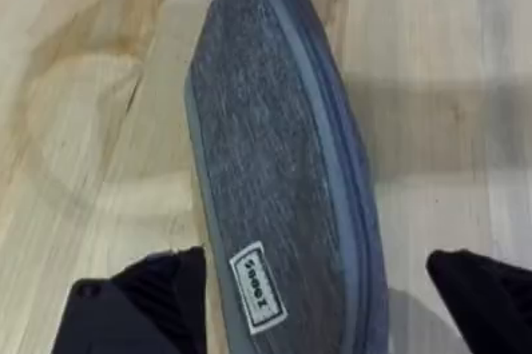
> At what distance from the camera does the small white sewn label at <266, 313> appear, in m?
0.207 m
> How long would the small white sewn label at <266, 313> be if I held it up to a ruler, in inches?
1.5 in
